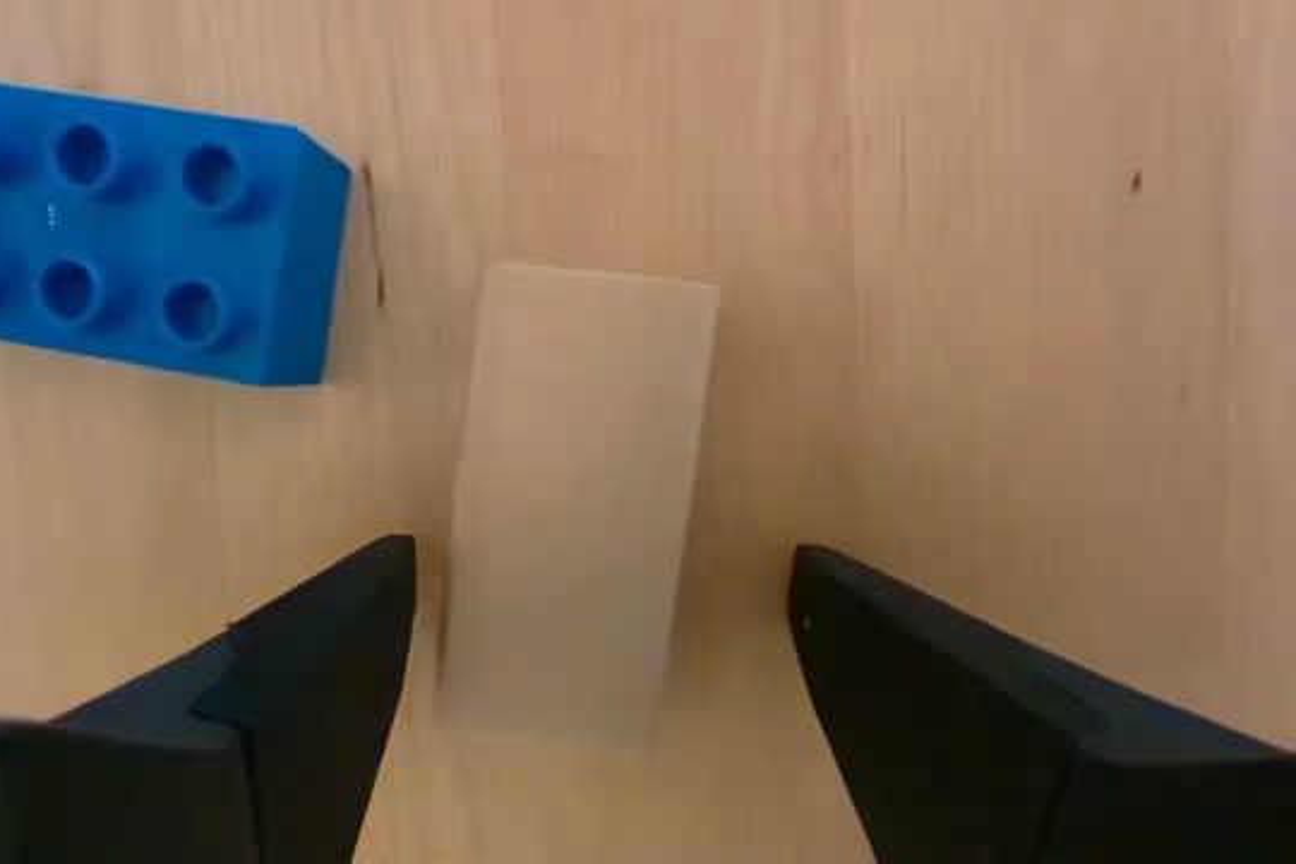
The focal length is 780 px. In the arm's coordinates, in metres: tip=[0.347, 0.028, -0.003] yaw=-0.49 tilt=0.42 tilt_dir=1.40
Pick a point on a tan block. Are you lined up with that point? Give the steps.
Tan block: at (577, 490)
Spot straight below the gripper: (606, 574)
Offset right in the picture ≈ -0.003 m
Offset up in the picture ≈ 0.012 m
Picture right, in the arm's axes = (cos(yaw), sin(yaw)) = (cos(-0.49), sin(-0.49)) = (0.882, -0.471)
Picture up, in the arm's axes = (-sin(yaw), cos(yaw)) = (0.471, 0.882)
Move = offset right * picture right + offset up * picture up = -0.003 * (0.882, -0.471) + 0.012 * (0.471, 0.882) = (0.003, 0.012) m
New position = tip + move = (0.347, 0.028) + (0.003, 0.012) = (0.350, 0.040) m
Distance to move = sqrt(0.003^2 + 0.012^2) = 0.012 m
Lined up (within 0.02 m)? 0.012 < 0.02, so yes
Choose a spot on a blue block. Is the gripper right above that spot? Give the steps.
Blue block: at (63, 217)
Spot straight below the gripper: (606, 574)
Offset right in the picture ≈ -0.064 m
Offset up in the picture ≈ 0.045 m
Picture right, in the arm's axes = (cos(yaw), sin(yaw)) = (cos(-0.49), sin(-0.49)) = (0.882, -0.471)
Picture up, in the arm's axes = (-sin(yaw), cos(yaw)) = (0.471, 0.882)
Move = offset right * picture right + offset up * picture up = -0.064 * (0.882, -0.471) + 0.045 * (0.471, 0.882) = (-0.035, 0.070) m
New position = tip + move = (0.347, 0.028) + (-0.035, 0.070) = (0.312, 0.098) m
Distance to move = sqrt((-0.035)^2 + 0.070^2) = 0.078 m
Lined up (within 0.02 m)? 0.078 >= 0.02, so no
